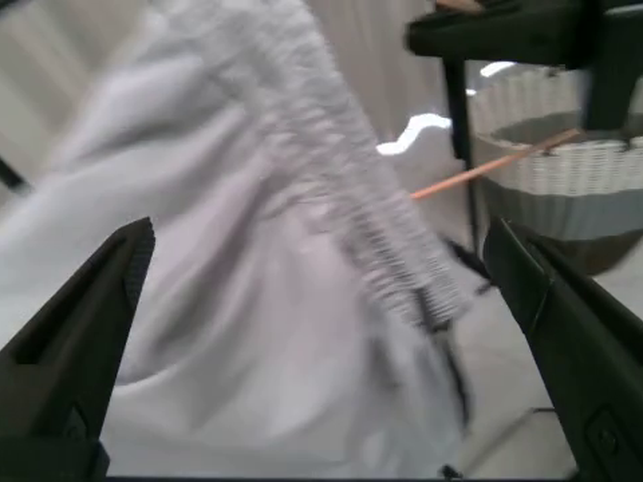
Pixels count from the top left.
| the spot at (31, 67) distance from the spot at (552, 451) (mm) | 1353 |
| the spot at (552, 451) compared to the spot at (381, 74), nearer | spot at (552, 451) |
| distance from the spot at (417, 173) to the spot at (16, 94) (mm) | 1340 |
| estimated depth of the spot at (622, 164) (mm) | 915 |
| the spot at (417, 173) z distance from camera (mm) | 1736 |
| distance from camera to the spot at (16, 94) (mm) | 971 |
